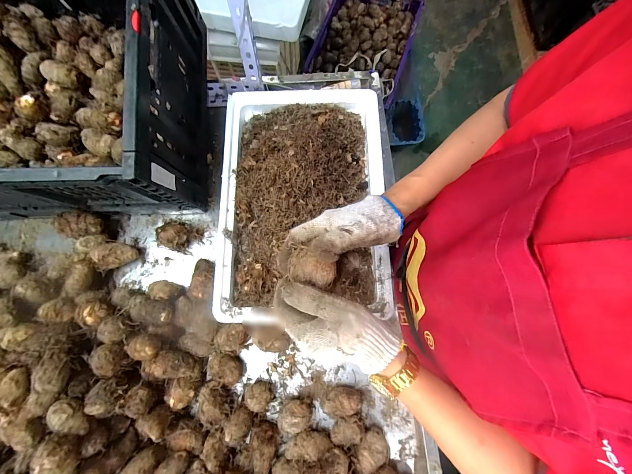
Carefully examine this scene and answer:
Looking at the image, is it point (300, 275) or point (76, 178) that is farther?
point (76, 178)

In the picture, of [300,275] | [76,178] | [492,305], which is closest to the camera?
[492,305]

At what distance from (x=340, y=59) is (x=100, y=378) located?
1299mm

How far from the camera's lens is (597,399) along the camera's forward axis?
161 millimetres

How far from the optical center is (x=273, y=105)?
21.60 inches

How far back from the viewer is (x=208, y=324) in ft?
1.41

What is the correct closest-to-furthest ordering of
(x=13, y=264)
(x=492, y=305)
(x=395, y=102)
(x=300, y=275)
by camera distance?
1. (x=492, y=305)
2. (x=300, y=275)
3. (x=13, y=264)
4. (x=395, y=102)

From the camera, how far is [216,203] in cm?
53.9

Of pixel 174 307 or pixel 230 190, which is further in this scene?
pixel 230 190

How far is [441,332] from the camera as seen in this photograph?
283 mm

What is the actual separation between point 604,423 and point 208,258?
0.52 meters

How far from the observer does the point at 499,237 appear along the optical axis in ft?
0.68

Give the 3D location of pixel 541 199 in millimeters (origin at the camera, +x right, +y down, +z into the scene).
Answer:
(161, -27, 196)

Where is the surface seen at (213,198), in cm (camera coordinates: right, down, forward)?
(-20.2, -7.6, 53.9)

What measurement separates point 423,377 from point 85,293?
0.53 m

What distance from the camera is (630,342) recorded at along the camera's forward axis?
0.494 feet

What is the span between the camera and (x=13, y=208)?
0.48 metres

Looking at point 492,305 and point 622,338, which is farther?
point 492,305

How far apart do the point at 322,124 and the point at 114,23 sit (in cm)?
45.8

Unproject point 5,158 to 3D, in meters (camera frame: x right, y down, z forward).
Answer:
(-0.524, -0.132, 0.462)

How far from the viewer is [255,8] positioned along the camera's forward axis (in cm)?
64.7

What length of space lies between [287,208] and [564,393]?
38.5 cm

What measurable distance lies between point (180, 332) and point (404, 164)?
4.463 ft
